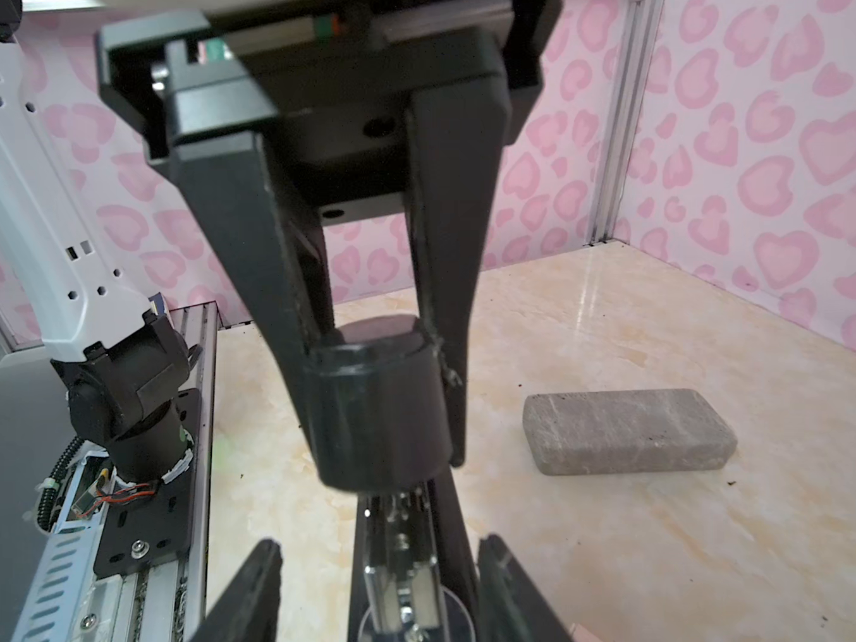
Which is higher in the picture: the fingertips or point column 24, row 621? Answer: The fingertips.
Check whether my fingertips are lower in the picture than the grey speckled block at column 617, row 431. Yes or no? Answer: Yes.
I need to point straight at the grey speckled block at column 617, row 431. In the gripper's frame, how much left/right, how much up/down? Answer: Right: 21.1 cm; down: 16.0 cm.
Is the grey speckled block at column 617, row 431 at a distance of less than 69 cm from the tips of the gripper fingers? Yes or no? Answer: Yes.
